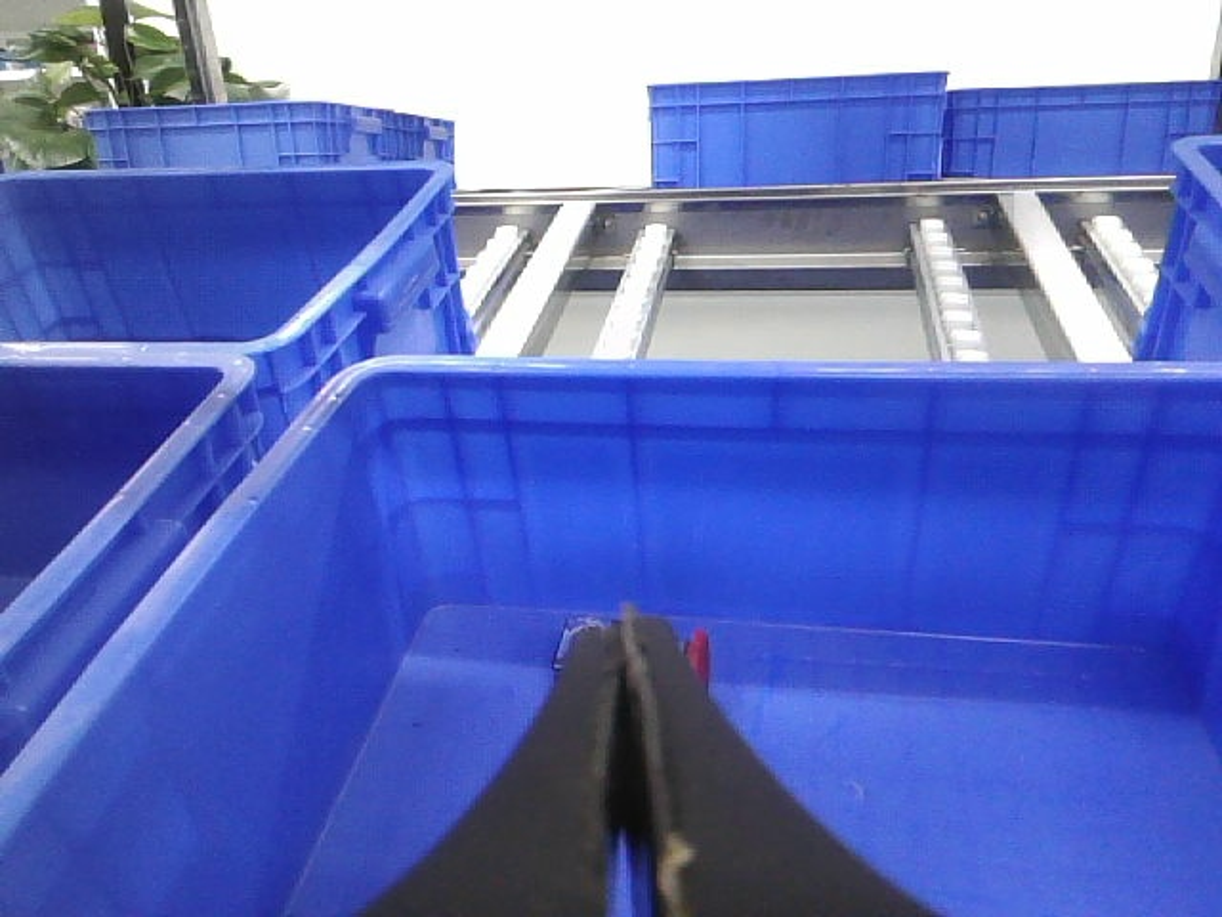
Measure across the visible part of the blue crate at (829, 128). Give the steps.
Real size ≈ 41.6 cm
Edges: (653, 137), (941, 125)
Size in the image = √((941 − 653)² + (137 − 125)²) = 288 px
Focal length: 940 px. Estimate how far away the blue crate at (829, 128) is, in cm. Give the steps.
Distance = focal length × real size ÷ size in the image = 940 × 41.6 ÷ 288 = 135.8 cm
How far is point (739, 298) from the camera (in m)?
1.077
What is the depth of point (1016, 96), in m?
1.622
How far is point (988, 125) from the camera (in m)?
1.641
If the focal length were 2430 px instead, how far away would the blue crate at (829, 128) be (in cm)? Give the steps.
Distance = focal length × real size ÷ size in the image = 2430 × 41.6 ÷ 288 = 351.0 cm
